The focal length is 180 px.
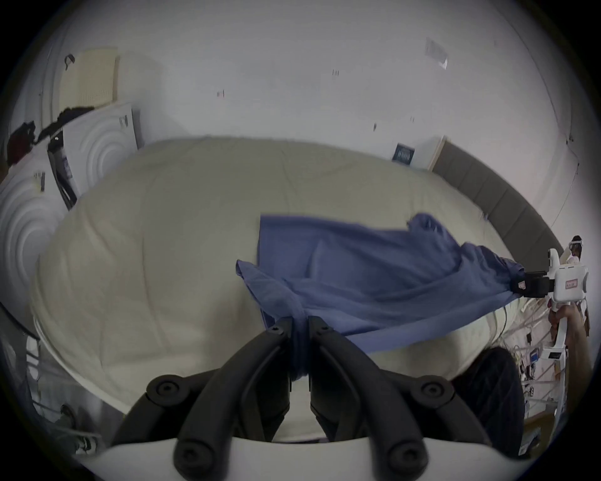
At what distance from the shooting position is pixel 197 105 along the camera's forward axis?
2.478 feet

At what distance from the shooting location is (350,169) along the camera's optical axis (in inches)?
26.57

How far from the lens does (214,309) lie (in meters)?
0.225

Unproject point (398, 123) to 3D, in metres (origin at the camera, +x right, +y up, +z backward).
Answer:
(0.675, 0.817, -0.936)

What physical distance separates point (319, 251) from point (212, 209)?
0.854 ft

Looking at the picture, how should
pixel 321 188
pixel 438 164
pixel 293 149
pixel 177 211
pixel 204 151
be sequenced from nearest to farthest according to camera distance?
pixel 177 211, pixel 321 188, pixel 204 151, pixel 293 149, pixel 438 164

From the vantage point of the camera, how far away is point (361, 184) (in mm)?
585

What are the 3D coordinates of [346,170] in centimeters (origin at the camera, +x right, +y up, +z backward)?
(17.9, 28.1, -65.6)

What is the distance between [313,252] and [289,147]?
0.646 metres

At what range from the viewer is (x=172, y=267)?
10.00 inches

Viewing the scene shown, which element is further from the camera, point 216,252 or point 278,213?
point 278,213

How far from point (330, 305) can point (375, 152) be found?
1236 millimetres

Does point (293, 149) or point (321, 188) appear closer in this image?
point (321, 188)

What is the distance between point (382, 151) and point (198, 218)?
1.262 m

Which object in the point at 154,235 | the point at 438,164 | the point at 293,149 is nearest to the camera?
the point at 154,235

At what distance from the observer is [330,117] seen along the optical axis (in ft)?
3.024

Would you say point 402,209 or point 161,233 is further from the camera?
point 402,209

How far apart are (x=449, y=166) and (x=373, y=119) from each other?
2.091 feet

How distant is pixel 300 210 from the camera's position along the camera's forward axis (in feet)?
1.359

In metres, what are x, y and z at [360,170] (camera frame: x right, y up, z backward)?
(0.253, 0.297, -0.689)

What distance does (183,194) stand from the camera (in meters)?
0.396

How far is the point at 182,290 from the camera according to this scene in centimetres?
23.3

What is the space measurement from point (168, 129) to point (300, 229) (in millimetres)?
1228
